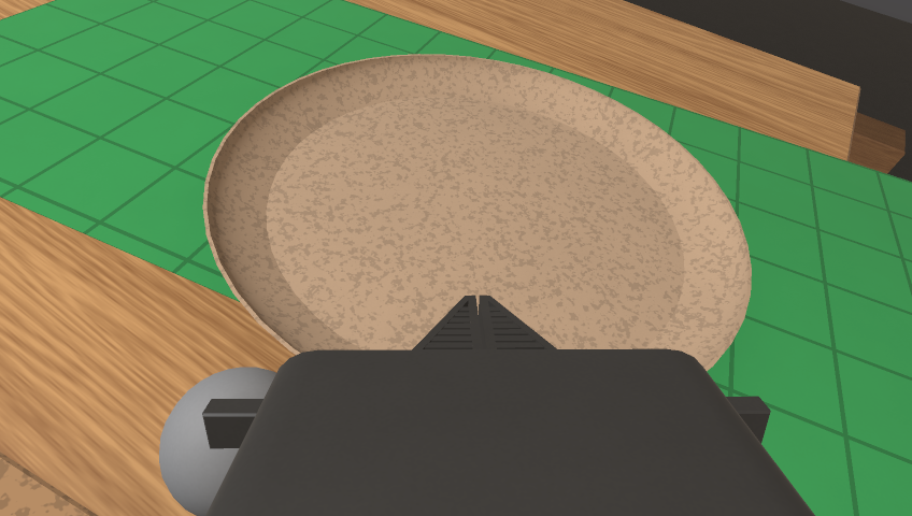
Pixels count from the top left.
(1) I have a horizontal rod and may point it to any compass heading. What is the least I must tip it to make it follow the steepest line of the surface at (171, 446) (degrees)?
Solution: 50
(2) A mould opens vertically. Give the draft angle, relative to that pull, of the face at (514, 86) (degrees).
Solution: 57
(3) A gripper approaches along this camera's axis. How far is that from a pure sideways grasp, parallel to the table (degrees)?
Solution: 46
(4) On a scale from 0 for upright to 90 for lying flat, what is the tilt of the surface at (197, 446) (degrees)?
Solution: 54
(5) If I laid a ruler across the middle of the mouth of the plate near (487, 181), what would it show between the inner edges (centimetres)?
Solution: 23
